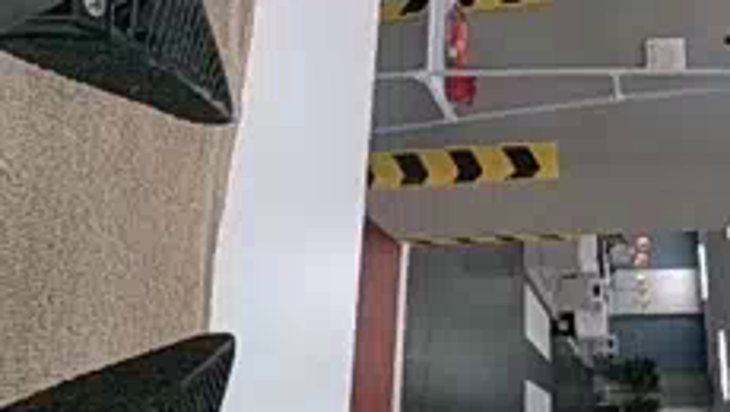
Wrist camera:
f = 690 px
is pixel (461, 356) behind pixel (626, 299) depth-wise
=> no
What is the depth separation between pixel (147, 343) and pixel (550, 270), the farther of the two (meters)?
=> 7.07
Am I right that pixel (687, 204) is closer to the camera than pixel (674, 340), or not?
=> yes
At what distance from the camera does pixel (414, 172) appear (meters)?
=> 2.36
